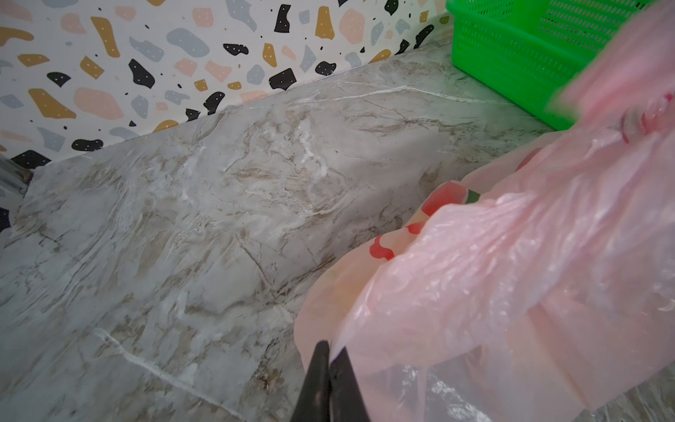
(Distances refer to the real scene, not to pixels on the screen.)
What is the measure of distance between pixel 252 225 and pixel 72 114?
15.84 inches

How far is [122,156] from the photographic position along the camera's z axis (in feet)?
1.401

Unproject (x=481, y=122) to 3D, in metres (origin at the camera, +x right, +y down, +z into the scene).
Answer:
(0.245, -0.154, 0.388)

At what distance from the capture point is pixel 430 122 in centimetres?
40.0

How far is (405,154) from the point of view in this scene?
36.7 centimetres

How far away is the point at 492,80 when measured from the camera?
41.3cm

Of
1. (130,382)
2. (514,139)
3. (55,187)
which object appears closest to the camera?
(130,382)

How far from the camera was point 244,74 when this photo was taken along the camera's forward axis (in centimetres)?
47.5

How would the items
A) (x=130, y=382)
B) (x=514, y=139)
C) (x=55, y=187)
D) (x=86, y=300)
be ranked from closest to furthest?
(x=130, y=382), (x=86, y=300), (x=514, y=139), (x=55, y=187)

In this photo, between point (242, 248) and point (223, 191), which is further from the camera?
point (223, 191)

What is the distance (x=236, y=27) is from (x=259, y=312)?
0.454m

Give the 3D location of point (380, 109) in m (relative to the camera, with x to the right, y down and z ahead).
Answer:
(0.086, -0.194, 0.431)

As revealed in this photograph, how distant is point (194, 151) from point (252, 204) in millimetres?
175

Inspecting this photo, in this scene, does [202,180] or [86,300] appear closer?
[86,300]

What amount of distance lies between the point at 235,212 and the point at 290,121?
0.653ft

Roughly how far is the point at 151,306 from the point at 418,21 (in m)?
0.702

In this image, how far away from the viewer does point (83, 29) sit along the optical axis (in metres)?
0.350

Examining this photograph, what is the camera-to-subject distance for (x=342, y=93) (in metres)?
0.467

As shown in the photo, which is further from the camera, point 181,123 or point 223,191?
point 181,123

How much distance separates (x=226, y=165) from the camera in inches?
15.37

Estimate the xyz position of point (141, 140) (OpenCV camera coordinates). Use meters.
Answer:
(-0.362, -0.146, 0.445)

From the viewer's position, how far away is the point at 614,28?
407 millimetres

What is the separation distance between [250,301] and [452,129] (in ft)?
1.265
